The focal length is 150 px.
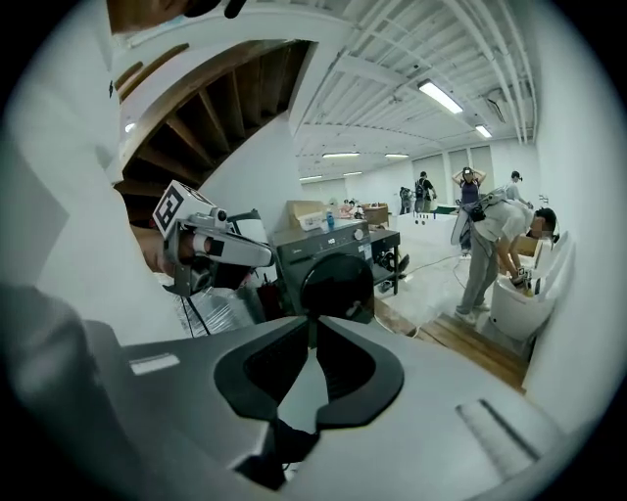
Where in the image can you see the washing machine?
[328,266]

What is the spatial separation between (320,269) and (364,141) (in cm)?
439.6

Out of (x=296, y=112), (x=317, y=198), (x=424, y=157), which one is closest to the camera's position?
(x=296, y=112)

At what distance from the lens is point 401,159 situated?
14.908 ft

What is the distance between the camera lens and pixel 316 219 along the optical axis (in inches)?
39.67

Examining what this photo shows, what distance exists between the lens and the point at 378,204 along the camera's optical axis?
540.4 cm

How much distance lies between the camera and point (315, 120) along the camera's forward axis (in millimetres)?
2357

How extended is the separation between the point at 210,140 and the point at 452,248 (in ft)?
14.717

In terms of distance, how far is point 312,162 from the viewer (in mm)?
4779

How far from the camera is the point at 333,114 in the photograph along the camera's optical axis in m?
2.208

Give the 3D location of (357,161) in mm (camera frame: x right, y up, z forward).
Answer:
(1645, 3199, 5104)

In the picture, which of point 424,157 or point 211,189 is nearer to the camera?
point 211,189

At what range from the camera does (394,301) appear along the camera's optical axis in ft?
5.576

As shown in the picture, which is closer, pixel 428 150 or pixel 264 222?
pixel 264 222

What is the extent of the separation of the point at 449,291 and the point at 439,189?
419.1 cm

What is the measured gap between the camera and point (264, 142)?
1.775m

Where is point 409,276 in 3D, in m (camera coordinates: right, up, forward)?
(1.536, -0.505, 2.127)

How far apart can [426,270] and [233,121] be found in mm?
3387
